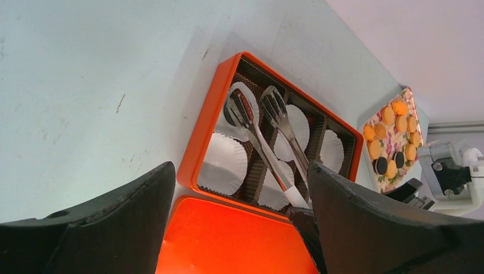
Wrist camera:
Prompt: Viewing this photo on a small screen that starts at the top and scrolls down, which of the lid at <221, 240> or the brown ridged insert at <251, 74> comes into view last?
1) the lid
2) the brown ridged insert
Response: 1

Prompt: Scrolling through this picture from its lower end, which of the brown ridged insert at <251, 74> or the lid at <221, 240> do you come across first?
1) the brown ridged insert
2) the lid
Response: 2

